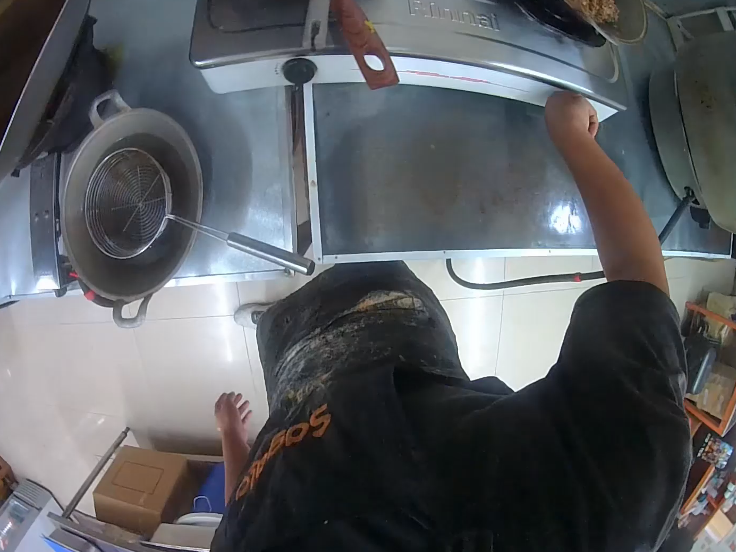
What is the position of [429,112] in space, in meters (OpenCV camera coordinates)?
(0.099, -0.253, 0.457)

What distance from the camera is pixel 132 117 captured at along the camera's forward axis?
347 mm

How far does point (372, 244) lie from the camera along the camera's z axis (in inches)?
19.44

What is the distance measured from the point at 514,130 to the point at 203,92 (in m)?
0.52

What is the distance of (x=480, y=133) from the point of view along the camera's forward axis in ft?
1.55

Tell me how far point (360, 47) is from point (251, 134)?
0.800 ft

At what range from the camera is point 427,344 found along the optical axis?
14.62 inches

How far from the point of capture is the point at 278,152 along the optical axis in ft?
1.44

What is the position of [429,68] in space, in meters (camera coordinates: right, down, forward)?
(0.091, -0.292, 0.389)

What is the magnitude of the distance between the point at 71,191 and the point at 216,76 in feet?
1.01

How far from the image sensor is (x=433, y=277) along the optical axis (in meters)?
1.52

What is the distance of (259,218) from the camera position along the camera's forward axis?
17.88 inches

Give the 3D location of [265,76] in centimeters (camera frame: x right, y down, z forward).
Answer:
(-13.1, -27.0, 36.2)

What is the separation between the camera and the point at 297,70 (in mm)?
357

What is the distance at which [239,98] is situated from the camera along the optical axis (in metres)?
0.42
